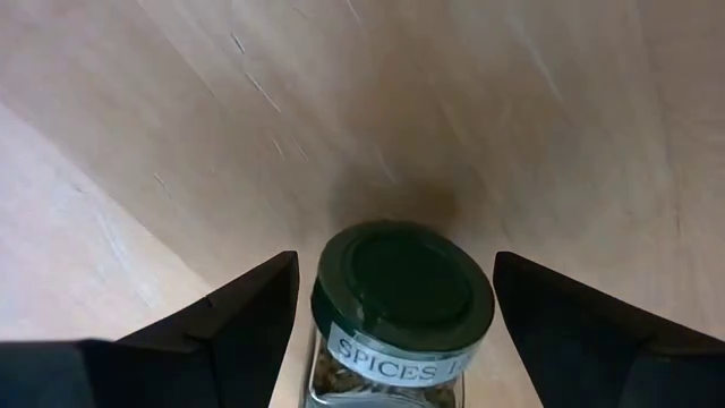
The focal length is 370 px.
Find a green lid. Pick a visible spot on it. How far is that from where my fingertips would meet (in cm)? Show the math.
Where the fingertips would meet: at (399, 271), depth ≈ 11.0 cm
Green lid: at (403, 292), depth ≈ 8.3 cm
Forward = object depth - fingertip depth = 8.3 - 11.0 = -2.7 cm
Right of the fingertips ≈ -0.1 cm
Down from the fingertips ≈ 0.0 cm
Distance = sqrt(forward^2 + right^2 + down^2) = sqrt((-2.7)^2 + (-0.1)^2 + 0.0^2) = 2.7 cm
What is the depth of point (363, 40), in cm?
8.4
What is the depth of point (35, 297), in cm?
12.9
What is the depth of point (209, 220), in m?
0.111
